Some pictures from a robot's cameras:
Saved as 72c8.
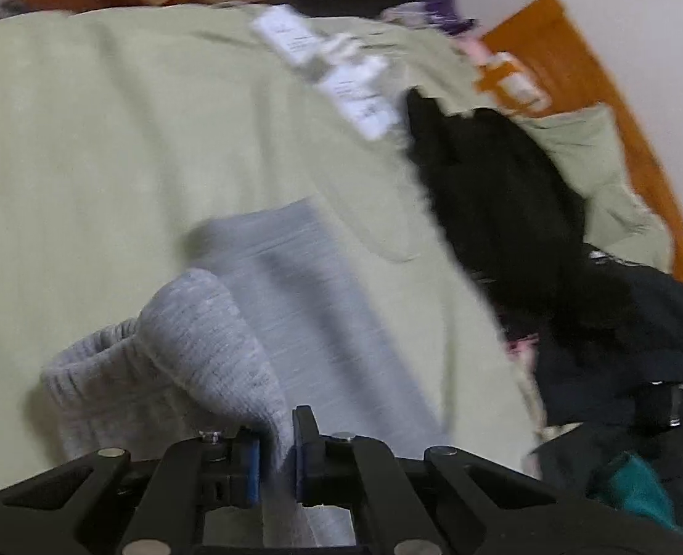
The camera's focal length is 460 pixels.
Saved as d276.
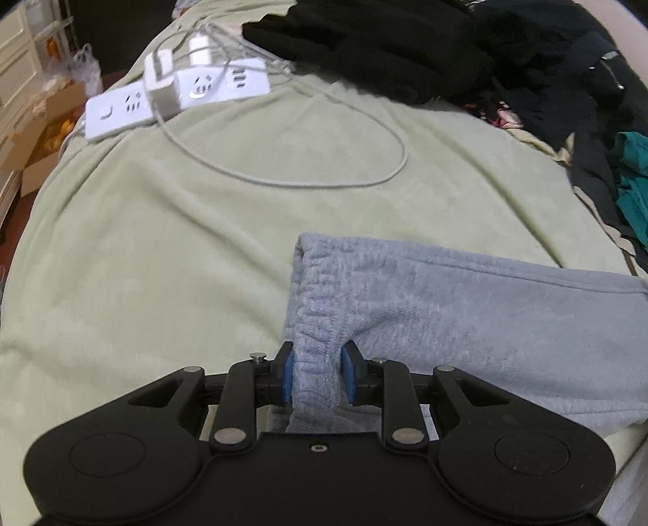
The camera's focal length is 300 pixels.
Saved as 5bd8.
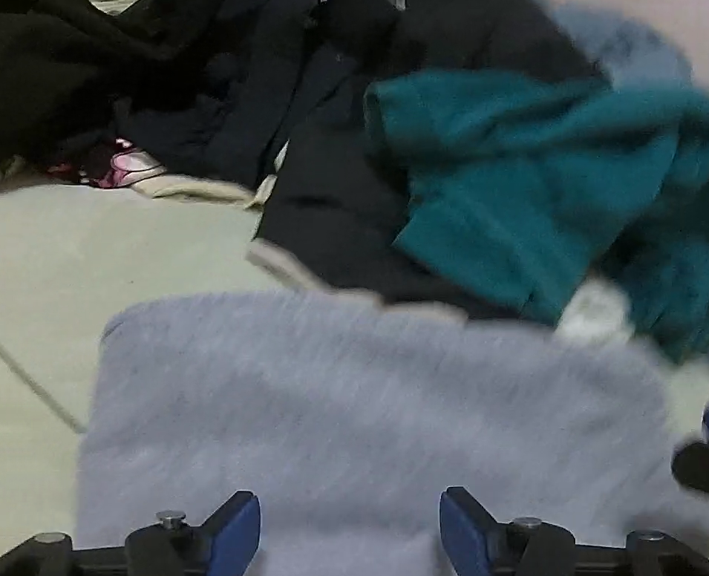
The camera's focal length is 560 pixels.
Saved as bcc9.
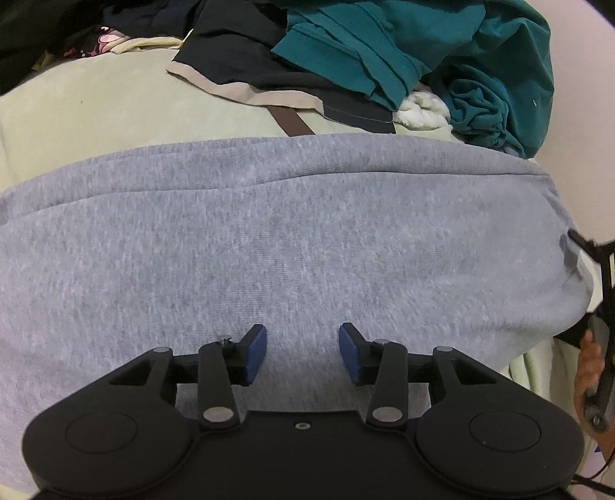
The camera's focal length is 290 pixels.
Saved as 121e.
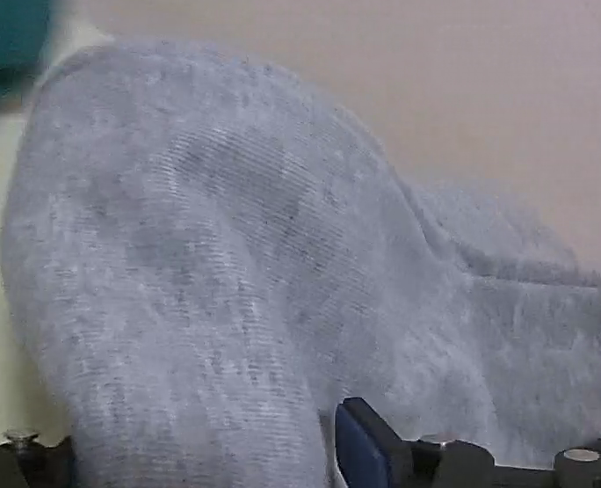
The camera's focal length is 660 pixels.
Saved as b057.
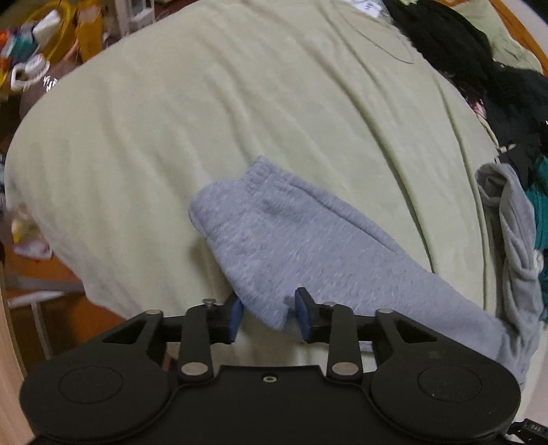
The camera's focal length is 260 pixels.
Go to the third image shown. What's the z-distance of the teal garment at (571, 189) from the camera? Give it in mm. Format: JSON {"estimate_mm": 484}
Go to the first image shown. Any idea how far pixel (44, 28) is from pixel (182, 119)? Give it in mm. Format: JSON {"estimate_mm": 161}
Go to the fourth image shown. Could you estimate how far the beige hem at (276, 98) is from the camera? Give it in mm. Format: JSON {"estimate_mm": 253}
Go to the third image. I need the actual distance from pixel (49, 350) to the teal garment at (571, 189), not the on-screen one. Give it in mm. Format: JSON {"estimate_mm": 445}
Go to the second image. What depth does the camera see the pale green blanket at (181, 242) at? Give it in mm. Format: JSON {"estimate_mm": 206}
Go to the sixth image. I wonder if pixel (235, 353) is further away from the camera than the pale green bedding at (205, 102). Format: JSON {"estimate": false}
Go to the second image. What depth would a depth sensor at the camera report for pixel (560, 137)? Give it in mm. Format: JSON {"estimate_mm": 367}
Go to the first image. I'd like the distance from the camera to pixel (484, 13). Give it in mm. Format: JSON {"estimate_mm": 1504}
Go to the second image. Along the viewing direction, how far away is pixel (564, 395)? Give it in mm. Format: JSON {"estimate_mm": 164}
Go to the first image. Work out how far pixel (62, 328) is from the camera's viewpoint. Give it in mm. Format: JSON {"estimate_mm": 237}
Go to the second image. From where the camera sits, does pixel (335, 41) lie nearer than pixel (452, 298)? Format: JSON {"estimate": false}
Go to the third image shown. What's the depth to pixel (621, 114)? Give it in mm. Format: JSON {"estimate_mm": 472}
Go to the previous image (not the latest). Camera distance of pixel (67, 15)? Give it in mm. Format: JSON {"estimate_mm": 508}
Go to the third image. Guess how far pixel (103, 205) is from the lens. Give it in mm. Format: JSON {"estimate_mm": 458}
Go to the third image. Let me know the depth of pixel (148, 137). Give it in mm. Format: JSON {"estimate_mm": 504}
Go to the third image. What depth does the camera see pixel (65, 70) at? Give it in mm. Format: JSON {"estimate_mm": 445}
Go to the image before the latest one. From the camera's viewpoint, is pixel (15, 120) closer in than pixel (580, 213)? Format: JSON {"estimate": true}
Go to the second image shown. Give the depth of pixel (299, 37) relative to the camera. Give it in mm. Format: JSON {"estimate_mm": 321}
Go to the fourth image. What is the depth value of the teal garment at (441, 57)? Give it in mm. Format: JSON {"estimate_mm": 269}
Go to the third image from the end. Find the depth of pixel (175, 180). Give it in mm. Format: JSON {"estimate_mm": 162}
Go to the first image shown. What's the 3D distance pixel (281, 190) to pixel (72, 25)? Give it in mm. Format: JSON {"estimate_mm": 262}
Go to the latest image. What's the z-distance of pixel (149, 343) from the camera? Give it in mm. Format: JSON {"estimate_mm": 71}
